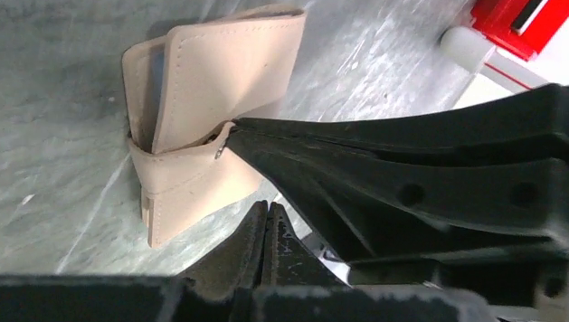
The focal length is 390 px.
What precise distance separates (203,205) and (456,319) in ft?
0.550

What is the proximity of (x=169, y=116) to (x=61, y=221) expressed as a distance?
0.220 feet

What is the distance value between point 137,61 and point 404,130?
0.096 meters

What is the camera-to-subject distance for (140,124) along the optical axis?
15.0cm

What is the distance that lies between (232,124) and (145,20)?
0.053 metres

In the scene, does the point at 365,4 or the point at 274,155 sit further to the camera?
the point at 365,4

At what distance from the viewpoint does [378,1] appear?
24.4 centimetres

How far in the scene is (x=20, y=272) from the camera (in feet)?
0.511

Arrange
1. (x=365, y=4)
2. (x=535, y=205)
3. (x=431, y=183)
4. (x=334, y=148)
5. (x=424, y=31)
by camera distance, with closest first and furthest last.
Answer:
1. (x=535, y=205)
2. (x=431, y=183)
3. (x=334, y=148)
4. (x=365, y=4)
5. (x=424, y=31)

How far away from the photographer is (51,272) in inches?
6.72

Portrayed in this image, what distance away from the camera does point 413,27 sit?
1.059 ft

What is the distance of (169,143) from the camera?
0.471ft

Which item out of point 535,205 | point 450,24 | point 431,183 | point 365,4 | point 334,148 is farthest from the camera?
point 450,24

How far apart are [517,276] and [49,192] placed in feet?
0.539

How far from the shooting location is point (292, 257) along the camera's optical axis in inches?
3.59

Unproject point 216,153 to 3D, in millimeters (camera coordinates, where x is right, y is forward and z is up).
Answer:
(-28, 161, 3)

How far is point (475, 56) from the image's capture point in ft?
1.240

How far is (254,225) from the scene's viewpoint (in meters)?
0.114

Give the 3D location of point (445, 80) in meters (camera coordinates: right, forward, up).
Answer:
(0.235, 0.569, 0.117)

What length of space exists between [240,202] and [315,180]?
0.441 ft

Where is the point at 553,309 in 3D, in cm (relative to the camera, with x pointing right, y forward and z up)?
(7.3, 10.4, -4.0)

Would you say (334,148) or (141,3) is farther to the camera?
(334,148)

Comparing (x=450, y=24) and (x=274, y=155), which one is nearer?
(x=274, y=155)
